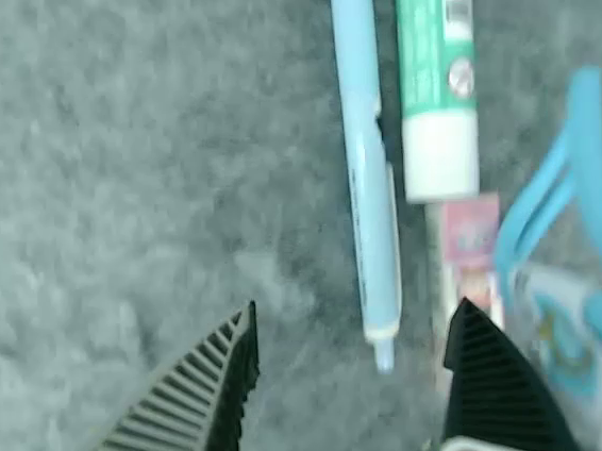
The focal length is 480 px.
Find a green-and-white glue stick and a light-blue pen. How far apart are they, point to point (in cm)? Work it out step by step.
Green-and-white glue stick: pixel (437, 96), depth ≈ 12.5 cm
Light-blue pen: pixel (368, 191), depth ≈ 13.3 cm
Gap in the image plane ≈ 2.9 cm
Depth gap = 13.3 − 12.5 = 0.8 cm
Distance = √(gap in the image plane² + depth gap²) = √(2.9² + 0.8²) = 3.0 cm
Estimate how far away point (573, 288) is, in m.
0.145
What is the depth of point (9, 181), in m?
0.128
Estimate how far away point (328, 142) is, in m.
0.136
